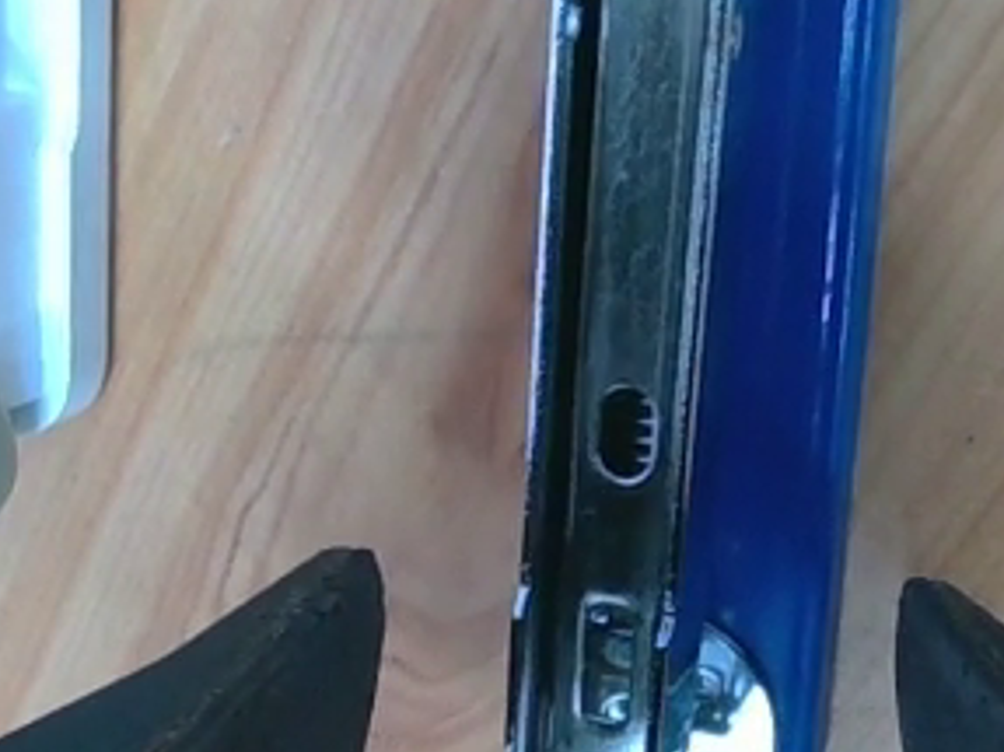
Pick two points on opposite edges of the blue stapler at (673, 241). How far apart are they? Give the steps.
True size ≈ 3.1 cm
Edges: (540, 236), (872, 250)
Size in the image = √((872 - 540)² + (250 - 236)²) = 332 px
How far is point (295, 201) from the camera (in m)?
0.164
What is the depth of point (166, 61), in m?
0.164
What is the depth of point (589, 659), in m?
0.128
